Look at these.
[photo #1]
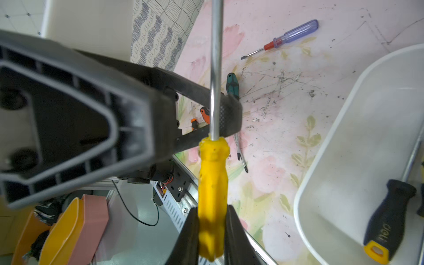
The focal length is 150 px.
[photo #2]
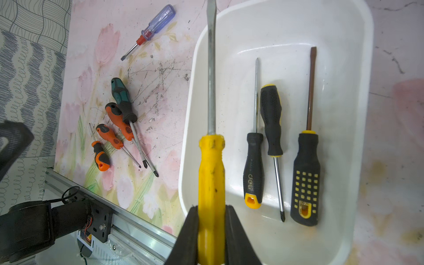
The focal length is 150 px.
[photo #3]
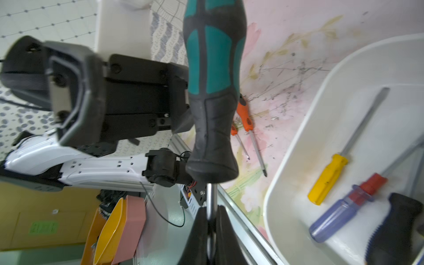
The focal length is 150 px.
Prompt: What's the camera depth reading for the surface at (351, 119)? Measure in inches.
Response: Approximately 8.1 in.

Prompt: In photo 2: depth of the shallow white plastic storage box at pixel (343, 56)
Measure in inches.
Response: Approximately 5.8 in.

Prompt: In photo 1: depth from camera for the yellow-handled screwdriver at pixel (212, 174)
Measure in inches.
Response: Roughly 2.9 in from the viewpoint.

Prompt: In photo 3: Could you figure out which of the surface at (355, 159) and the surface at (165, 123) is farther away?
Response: The surface at (355, 159) is deeper.

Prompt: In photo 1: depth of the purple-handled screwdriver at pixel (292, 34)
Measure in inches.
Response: 12.3 in.

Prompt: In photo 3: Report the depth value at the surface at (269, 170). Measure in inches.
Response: Maybe 11.2 in.

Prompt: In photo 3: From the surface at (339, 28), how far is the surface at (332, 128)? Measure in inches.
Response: I'd say 6.6 in.

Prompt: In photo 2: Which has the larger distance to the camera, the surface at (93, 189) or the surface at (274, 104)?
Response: That would be the surface at (93, 189).

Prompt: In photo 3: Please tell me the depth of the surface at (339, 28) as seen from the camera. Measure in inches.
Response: 9.8 in or so.

